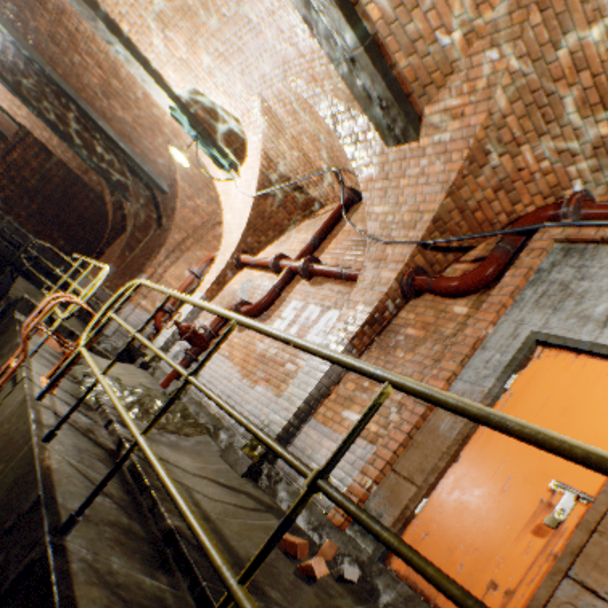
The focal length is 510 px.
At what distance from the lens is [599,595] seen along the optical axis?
8.25 feet

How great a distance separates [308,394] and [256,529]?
1.77m

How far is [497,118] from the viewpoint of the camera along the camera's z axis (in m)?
4.87

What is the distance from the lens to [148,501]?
356cm

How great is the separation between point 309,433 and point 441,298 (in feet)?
6.52

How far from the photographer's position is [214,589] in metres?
2.58

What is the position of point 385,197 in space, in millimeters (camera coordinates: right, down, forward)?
(961, -1189, 6252)

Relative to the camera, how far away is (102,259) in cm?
2239

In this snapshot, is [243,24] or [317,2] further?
[243,24]

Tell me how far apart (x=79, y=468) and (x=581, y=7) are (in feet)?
15.8

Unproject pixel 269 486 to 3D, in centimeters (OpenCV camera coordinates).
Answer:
(-35, 186, 497)

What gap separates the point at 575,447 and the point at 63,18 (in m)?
12.6

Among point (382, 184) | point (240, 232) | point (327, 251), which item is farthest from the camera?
point (240, 232)

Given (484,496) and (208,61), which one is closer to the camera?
(484,496)

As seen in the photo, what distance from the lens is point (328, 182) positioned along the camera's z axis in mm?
8869

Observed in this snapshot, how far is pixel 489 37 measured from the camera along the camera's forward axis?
4.63 metres

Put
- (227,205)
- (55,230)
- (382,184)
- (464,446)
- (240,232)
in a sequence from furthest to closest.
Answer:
(55,230) > (227,205) > (240,232) > (382,184) > (464,446)

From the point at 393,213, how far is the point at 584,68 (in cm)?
228

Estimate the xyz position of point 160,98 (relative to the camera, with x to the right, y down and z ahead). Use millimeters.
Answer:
(-2436, -3387, 9620)

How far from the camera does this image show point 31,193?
21.7m

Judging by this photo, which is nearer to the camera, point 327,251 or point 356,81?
point 356,81

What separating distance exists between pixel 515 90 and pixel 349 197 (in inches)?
157

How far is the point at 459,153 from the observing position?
5.22 metres
